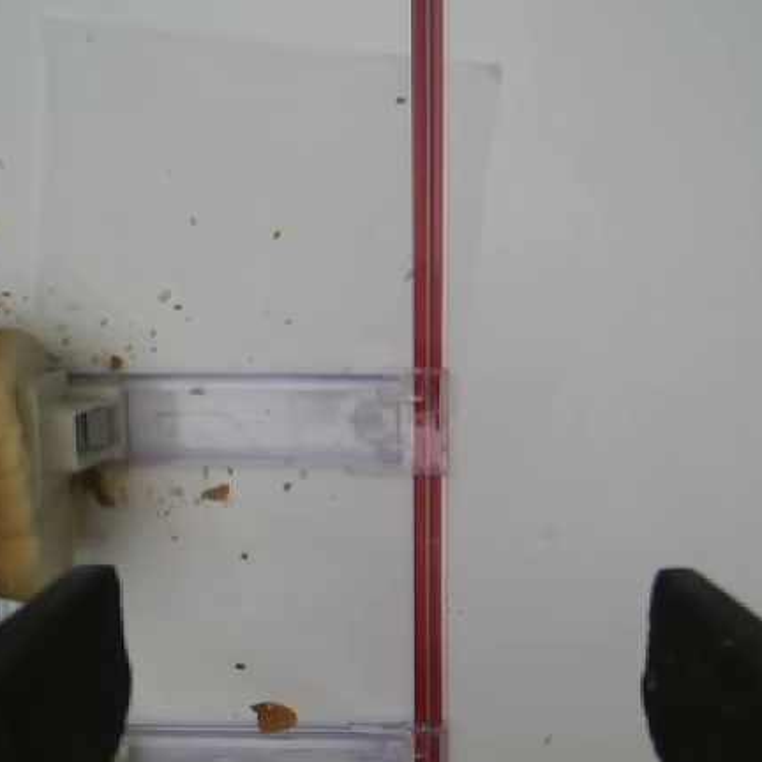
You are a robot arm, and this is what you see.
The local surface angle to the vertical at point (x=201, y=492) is 90°.
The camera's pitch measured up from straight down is 7°.
